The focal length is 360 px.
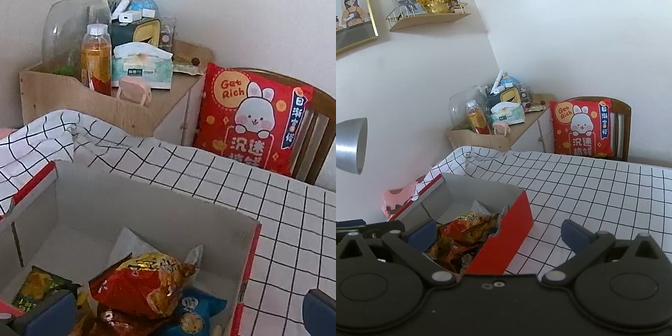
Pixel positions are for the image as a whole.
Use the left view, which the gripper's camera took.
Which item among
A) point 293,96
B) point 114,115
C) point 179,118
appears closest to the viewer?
point 114,115

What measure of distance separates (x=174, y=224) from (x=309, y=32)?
0.932 meters

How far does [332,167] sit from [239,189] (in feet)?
2.629

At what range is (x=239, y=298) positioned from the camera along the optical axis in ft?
1.053

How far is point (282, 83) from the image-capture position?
3.684ft

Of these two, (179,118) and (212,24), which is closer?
(179,118)

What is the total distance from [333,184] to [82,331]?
120.7 cm

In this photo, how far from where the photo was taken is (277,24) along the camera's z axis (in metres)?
1.090

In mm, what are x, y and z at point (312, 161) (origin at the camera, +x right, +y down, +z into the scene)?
(507, -32, 1187)

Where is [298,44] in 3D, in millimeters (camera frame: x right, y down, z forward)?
(429, -427, 1096)

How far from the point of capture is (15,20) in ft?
2.303

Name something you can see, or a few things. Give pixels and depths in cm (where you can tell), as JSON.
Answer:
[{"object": "wooden cabinet", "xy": [108, 100], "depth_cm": 72.8}, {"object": "blue packet", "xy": [194, 320], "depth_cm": 35.6}, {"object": "red rabbit cushion", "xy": [251, 114], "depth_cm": 110.2}, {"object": "red-orange bag", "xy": [146, 286], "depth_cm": 34.4}, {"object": "red cardboard box", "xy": [13, 300]}, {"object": "checked tablecloth", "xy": [327, 234], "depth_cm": 55.1}]

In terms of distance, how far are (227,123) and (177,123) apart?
0.807ft

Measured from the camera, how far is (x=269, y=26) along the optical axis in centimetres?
110.2

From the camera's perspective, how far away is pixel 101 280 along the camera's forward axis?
0.347m

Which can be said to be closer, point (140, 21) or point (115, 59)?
point (115, 59)

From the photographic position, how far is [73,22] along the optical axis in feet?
2.445

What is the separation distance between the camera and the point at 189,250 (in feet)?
1.486
